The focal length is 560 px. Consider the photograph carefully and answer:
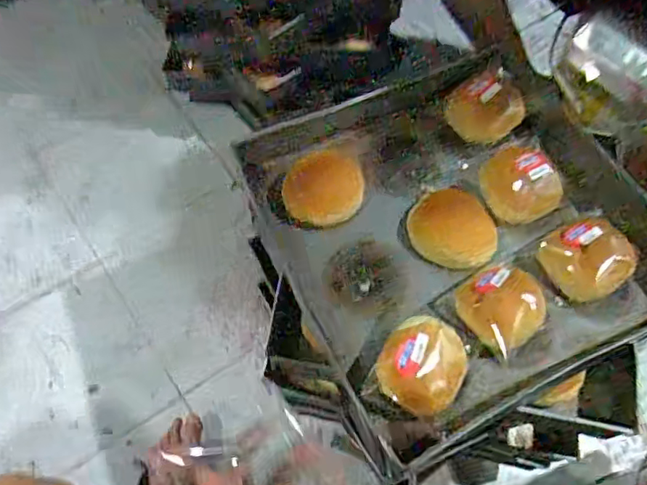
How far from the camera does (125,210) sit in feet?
3.815

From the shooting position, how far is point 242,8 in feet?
3.853

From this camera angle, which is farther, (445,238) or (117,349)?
(117,349)

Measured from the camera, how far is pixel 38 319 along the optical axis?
1014 millimetres

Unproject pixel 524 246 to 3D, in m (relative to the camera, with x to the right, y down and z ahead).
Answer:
(0.239, 0.005, 0.666)

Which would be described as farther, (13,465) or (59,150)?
(59,150)

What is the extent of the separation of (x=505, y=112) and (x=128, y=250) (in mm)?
748

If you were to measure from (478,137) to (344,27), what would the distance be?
19.94 inches

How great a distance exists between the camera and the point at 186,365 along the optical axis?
998mm

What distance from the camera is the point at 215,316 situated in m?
1.040

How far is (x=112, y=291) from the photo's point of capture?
1064 mm

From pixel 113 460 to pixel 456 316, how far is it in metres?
0.621

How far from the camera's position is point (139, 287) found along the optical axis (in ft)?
3.514

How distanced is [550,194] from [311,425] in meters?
0.521

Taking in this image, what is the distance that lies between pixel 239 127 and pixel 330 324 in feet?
2.329

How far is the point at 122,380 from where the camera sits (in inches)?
38.25

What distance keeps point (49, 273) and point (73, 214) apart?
148mm

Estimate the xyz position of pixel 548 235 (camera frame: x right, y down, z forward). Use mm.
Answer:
(263, -8, 655)

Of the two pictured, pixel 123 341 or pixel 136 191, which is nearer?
pixel 123 341

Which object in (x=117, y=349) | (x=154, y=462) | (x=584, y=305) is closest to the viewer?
(x=584, y=305)

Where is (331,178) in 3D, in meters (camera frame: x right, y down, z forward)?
(0.010, -0.081, 0.708)

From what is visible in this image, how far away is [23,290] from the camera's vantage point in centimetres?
103.8

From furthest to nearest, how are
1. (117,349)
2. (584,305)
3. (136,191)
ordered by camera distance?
(136,191) → (117,349) → (584,305)
